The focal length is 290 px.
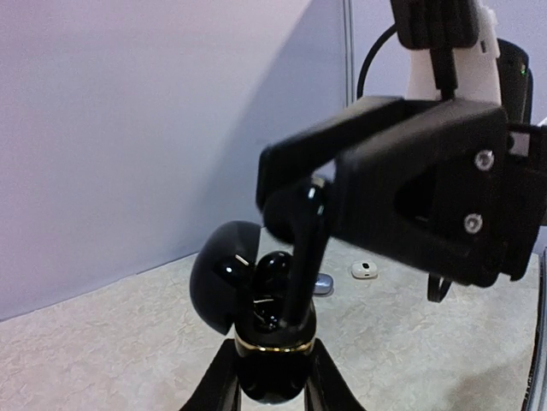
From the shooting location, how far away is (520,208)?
0.084 metres

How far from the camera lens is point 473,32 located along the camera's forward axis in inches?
3.10

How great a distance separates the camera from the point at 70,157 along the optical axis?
0.456 m

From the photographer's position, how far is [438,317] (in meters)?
0.420

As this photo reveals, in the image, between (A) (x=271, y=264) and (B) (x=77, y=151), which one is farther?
(B) (x=77, y=151)

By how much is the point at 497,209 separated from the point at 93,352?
0.515m

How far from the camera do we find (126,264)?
57.7 cm

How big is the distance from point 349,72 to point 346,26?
0.171 meters

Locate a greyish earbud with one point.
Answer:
[323, 284]

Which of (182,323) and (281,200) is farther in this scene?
(182,323)

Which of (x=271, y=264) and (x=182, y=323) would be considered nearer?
(x=271, y=264)

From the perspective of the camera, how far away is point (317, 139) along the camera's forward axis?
0.264 feet

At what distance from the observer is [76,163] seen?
1.529ft

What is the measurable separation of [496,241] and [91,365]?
1.616 ft

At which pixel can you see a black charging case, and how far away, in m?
(269, 381), 0.066 m

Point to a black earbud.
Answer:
[306, 257]

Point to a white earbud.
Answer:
(365, 271)

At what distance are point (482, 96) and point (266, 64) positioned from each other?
701mm

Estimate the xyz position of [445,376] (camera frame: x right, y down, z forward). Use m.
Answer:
(0.242, 0.242, 0.303)

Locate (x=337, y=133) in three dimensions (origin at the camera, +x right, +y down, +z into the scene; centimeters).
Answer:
(2.0, -2.1, 8.4)

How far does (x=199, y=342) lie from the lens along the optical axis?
40.4cm
